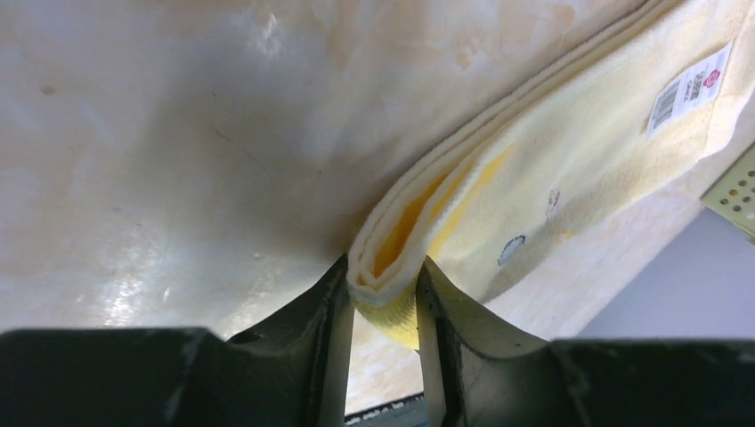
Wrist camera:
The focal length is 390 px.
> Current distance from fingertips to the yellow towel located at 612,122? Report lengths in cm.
12.7 centimetres.
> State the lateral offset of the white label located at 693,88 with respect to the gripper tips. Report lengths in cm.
16.0 centimetres to the right.
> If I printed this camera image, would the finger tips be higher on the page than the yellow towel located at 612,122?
No.
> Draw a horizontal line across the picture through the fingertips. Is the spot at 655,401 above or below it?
Below.
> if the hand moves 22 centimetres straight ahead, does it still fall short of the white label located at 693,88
No.
